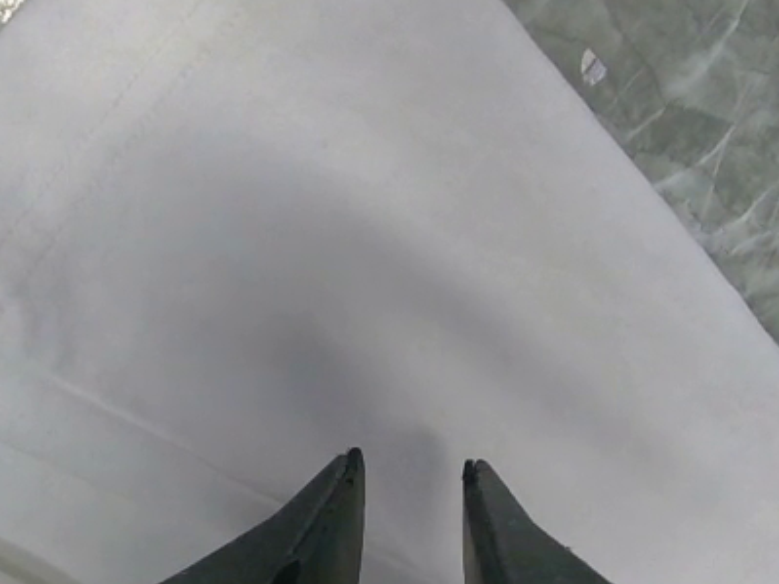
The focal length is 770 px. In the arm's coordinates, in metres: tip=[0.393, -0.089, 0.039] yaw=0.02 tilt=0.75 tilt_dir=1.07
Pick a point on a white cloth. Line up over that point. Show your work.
White cloth: at (264, 204)
Where the gripper would land: (367, 435)
Gap right in the picture ≈ -0.021 m
Gap up in the picture ≈ 0.051 m
Picture right, in the arm's axes = (cos(yaw), sin(yaw)) = (cos(0.02), sin(0.02)) = (1.000, 0.020)
Picture up, in the arm's axes = (-sin(yaw), cos(yaw)) = (-0.020, 1.000)
Move = gap right · picture right + gap up · picture up = -0.021 · (1.000, 0.020) + 0.051 · (-0.020, 1.000) = (-0.022, 0.051) m
Goal = tip + move = (0.393, -0.089) + (-0.022, 0.051) = (0.371, -0.038) m
Length of the move = √((-0.022)² + 0.051²) = 0.056 m
Lined up to begin with (within 0.02 m)? 0.056 ≥ 0.02, so no
